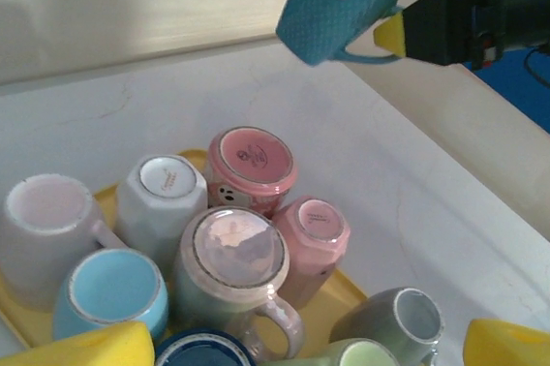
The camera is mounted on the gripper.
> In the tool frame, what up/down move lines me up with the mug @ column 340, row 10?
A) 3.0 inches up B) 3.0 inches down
A
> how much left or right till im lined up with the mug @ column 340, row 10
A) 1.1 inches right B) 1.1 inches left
A
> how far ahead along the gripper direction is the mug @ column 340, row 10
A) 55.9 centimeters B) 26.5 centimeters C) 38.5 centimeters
B
